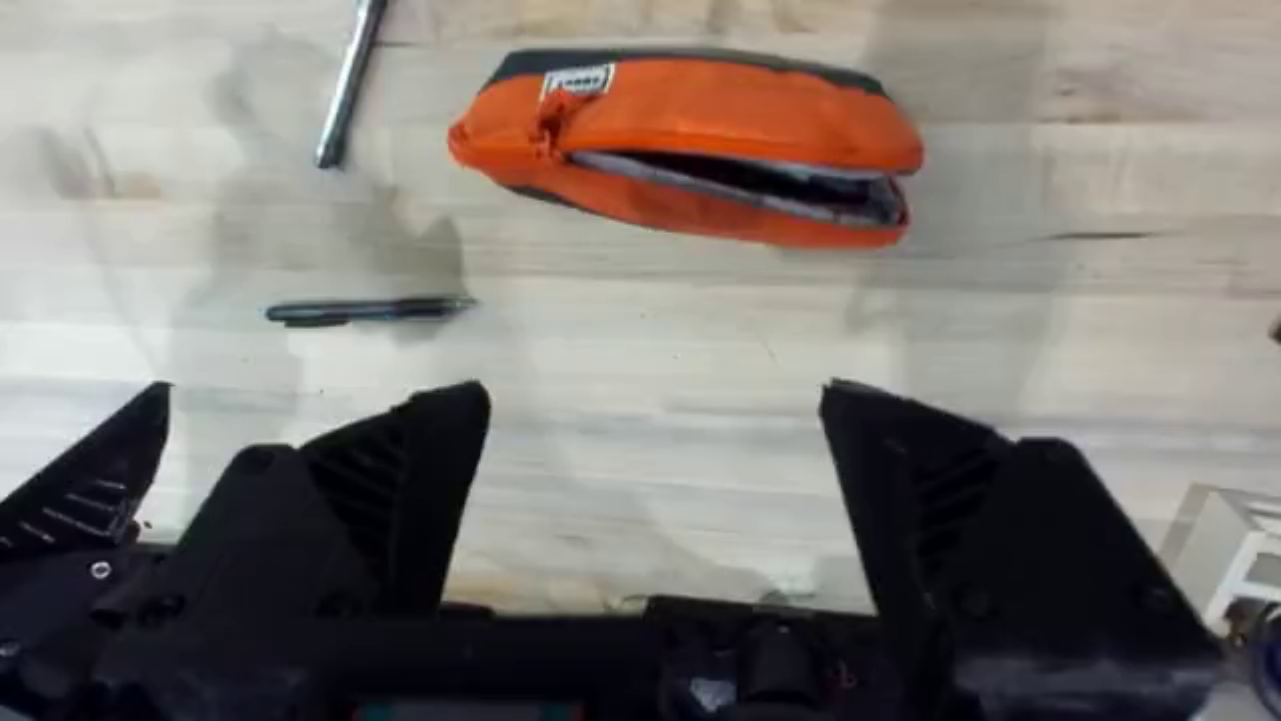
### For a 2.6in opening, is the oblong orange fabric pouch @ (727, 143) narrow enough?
No.

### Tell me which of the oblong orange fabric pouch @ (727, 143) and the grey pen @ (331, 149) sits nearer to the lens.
Looks like the oblong orange fabric pouch.

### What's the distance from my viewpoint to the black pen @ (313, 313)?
The camera is 49cm from the black pen @ (313, 313).

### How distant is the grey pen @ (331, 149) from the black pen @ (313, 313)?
Estimated: 11cm.

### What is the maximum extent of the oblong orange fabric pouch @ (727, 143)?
22cm, roughly.

